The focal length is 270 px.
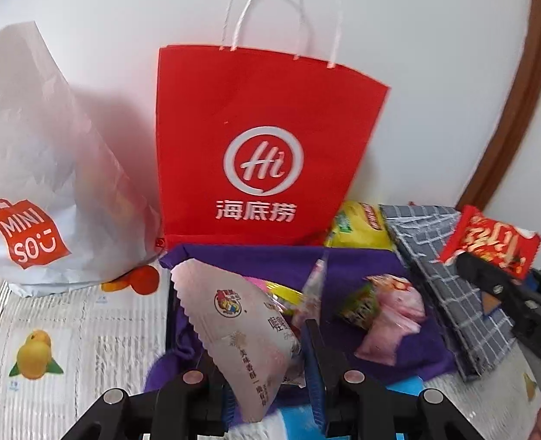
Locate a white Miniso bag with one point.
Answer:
(17, 183)

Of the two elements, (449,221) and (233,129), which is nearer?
(233,129)

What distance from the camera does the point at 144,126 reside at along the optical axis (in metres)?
0.314

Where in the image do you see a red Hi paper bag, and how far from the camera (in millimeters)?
(259,144), 267 millimeters

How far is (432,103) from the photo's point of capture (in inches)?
15.31

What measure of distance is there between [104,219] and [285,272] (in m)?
0.239

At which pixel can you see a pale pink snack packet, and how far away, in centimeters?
(242, 326), 7.6 centimeters

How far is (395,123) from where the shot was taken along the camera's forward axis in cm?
40.6

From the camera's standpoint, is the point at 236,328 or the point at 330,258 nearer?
the point at 236,328

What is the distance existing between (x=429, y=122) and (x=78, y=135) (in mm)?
538

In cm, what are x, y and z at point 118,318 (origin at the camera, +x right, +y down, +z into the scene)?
(-17.9, 10.8, 25.8)

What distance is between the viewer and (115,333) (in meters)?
0.242

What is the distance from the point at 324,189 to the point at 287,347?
24.8cm

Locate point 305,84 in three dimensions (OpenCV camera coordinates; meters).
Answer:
(0.032, -0.131, 0.230)

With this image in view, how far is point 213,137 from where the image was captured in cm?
25.2

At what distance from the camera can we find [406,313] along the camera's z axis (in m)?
0.273

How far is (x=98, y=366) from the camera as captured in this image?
204mm

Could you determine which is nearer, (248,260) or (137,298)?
(137,298)

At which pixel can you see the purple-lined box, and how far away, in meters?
[363,261], 0.385 meters

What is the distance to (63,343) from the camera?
0.688 ft

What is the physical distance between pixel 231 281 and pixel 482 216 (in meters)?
0.180
